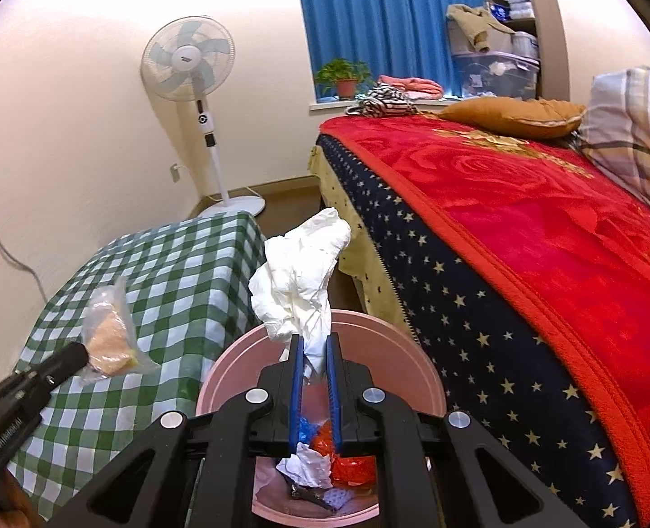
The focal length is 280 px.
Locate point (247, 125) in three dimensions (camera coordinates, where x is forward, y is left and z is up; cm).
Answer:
(138.7, 42.6, 78.4)

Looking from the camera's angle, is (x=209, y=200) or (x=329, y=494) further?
(x=209, y=200)

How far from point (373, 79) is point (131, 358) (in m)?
2.269

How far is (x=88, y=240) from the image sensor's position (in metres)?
0.576

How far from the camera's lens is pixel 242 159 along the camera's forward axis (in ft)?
4.901

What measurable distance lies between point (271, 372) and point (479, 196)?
0.270 meters

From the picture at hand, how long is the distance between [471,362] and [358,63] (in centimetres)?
195.6

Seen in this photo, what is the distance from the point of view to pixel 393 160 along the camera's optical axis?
39.9 cm

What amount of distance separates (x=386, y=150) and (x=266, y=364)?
0.387m

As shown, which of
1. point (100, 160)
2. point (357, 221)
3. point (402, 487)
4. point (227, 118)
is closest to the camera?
point (402, 487)

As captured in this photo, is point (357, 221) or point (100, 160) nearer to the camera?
point (357, 221)

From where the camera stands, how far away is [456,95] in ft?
6.300

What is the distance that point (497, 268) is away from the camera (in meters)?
0.176

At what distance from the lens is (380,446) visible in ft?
0.195

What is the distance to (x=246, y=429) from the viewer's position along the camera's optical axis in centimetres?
5.9

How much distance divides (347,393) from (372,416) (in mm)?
12

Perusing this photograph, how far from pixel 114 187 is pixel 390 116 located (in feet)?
3.215

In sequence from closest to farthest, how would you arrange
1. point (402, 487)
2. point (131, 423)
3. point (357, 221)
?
point (402, 487) → point (131, 423) → point (357, 221)

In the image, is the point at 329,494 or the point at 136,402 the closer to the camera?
the point at 136,402

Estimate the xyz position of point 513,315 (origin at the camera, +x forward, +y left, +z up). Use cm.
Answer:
(14.7, -12.2, -3.2)

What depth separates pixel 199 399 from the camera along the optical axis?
0.795 feet

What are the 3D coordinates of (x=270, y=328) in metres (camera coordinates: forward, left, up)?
(0.135, 0.027, -0.032)

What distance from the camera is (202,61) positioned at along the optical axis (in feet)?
2.974
